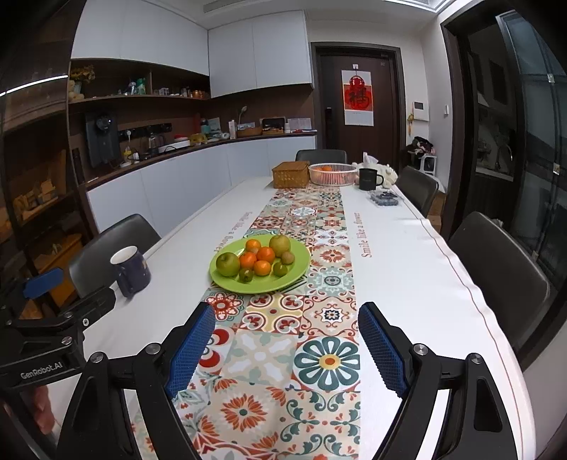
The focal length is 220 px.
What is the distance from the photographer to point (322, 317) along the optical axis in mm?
341

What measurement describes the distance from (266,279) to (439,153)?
2132mm

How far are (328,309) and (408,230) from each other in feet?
1.298

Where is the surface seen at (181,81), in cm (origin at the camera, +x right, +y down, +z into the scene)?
(-105.7, -162.6, 154.6)

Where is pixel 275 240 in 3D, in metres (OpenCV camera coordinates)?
(-0.025, -0.007, 0.478)

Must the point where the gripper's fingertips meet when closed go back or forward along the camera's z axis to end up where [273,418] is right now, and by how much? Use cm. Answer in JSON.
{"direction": "forward", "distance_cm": 7.0}

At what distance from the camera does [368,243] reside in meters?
0.535

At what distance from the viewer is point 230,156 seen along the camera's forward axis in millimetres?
2045

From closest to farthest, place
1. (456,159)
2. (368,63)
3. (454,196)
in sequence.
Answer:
1. (456,159)
2. (454,196)
3. (368,63)

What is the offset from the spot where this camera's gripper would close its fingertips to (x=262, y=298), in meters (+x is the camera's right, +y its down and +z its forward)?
(-0.045, 0.064, 0.261)

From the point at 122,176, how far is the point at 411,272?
130.4cm

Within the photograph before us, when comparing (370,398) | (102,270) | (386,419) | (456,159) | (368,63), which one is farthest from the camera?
(368,63)

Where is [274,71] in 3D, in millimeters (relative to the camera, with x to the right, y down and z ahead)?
(-117, -1592, 1552)

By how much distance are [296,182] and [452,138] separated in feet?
5.073

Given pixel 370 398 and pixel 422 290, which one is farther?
pixel 422 290

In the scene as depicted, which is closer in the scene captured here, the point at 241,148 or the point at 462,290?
the point at 462,290

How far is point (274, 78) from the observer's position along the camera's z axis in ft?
5.219

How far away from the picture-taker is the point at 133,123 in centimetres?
122.5

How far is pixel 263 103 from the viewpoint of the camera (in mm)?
1965

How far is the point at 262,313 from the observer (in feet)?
1.180

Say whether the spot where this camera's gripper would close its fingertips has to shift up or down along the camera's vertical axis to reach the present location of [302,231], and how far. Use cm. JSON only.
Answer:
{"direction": "up", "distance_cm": 7.0}

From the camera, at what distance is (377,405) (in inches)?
7.75

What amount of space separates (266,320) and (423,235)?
499 millimetres

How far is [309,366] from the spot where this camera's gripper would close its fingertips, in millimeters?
190

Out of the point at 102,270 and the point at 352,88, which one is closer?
the point at 102,270

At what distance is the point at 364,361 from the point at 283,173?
2.934 ft

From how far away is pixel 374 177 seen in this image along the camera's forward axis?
35.53 inches
